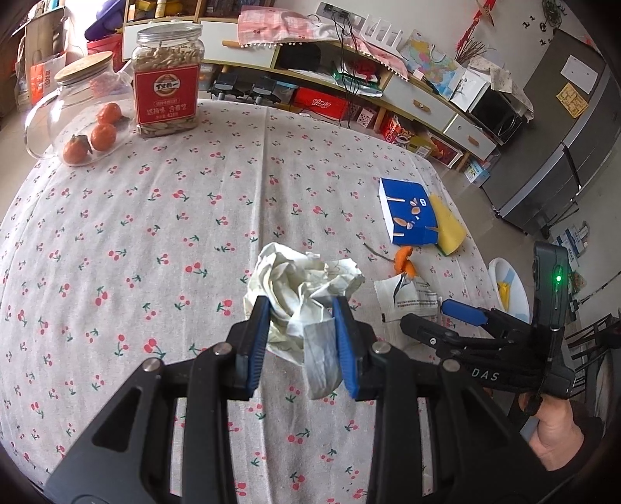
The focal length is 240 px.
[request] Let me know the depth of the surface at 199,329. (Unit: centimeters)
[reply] Roughly 16.1 centimeters
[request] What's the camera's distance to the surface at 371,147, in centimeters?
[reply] Roughly 40.1 centimeters
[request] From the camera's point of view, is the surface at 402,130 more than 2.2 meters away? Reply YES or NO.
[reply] NO
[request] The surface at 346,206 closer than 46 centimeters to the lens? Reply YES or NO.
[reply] YES
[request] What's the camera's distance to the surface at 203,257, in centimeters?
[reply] Roughly 19.5 centimeters
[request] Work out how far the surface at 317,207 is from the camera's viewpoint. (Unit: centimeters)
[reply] Roughly 27.4 centimeters
